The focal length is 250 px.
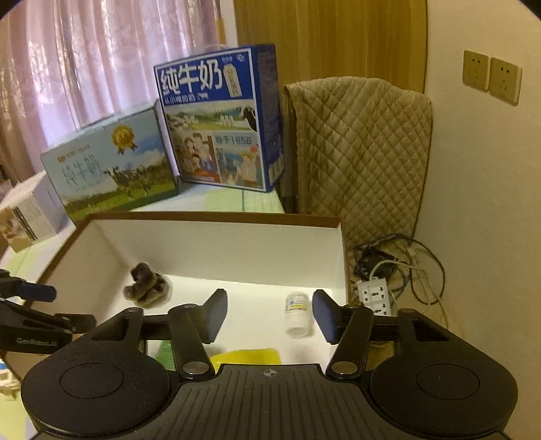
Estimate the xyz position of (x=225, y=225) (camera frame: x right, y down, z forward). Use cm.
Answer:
(-4.8, -0.9, 26.9)

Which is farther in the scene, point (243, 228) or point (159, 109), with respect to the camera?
point (159, 109)

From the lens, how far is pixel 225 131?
1.412 feet

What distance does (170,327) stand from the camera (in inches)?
3.11

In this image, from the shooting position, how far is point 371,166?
59.4 cm

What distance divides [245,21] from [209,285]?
512 millimetres

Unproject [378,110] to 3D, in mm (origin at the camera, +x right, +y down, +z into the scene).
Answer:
(263, -299, 516)

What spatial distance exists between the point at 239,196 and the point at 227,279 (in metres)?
0.207

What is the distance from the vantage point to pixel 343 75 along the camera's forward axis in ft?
1.616

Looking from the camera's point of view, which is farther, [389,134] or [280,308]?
[389,134]

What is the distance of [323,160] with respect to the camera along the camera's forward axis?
56.0 centimetres

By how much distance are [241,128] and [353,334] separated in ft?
1.354

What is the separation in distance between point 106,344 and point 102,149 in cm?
47.5

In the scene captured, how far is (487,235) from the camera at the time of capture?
44.5cm

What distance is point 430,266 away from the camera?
0.675 metres

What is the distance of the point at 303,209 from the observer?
616 millimetres

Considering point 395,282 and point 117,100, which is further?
point 117,100

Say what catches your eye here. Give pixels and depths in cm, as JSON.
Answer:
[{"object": "plain cream wall", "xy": [480, 203], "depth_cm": 45.4}, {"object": "quilted tan cover", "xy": [362, 149], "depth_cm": 56.2}, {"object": "heavier golden-brown curtain", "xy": [325, 37], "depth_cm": 42.7}, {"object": "white power strip", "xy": [375, 294], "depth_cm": 56.2}]
